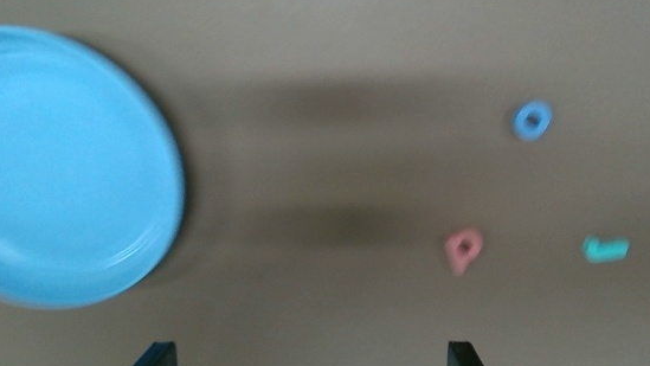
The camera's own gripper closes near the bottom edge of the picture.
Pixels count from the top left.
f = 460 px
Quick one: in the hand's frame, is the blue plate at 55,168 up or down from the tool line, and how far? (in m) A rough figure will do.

up 0.05

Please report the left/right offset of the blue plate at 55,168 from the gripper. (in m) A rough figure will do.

left 0.20

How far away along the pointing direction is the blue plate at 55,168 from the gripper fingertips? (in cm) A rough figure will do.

17

